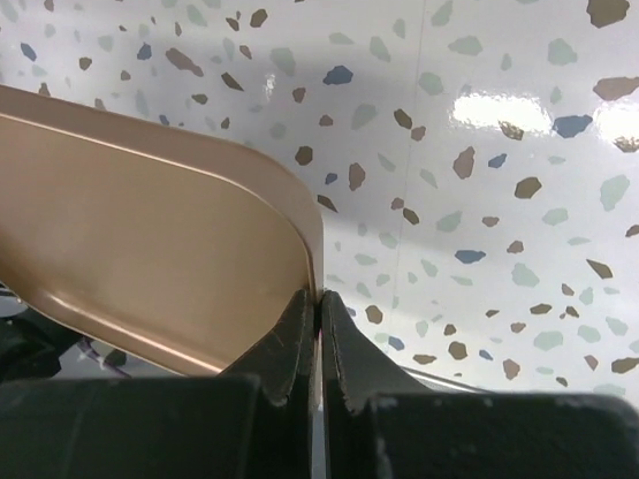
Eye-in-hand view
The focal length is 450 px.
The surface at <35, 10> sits 34.5 cm from the camera.
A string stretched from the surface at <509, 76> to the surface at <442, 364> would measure 22.6 cm.
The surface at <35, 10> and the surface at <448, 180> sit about 33.3 cm from each other.
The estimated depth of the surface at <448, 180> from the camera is 28.6 cm.
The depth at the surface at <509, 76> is 24.3 cm.
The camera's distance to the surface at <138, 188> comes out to 15.1 cm.
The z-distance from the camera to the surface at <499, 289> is 31.1 cm.
